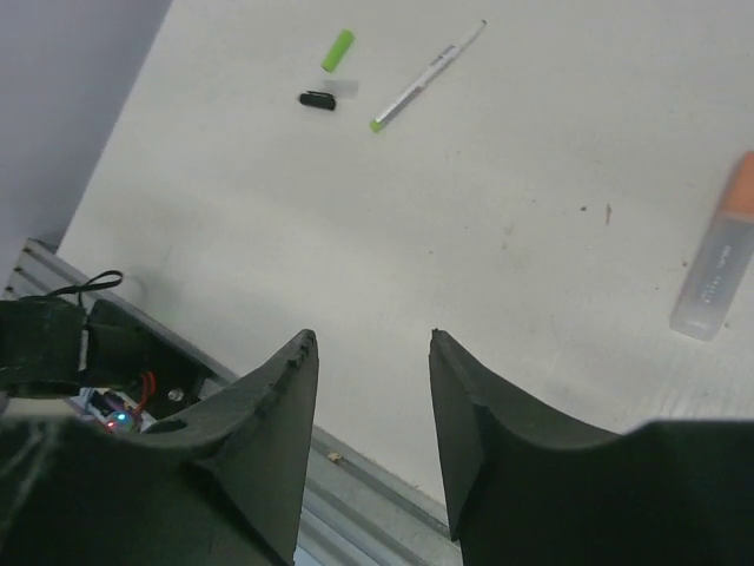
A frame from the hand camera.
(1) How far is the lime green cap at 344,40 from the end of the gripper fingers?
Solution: 398 mm.
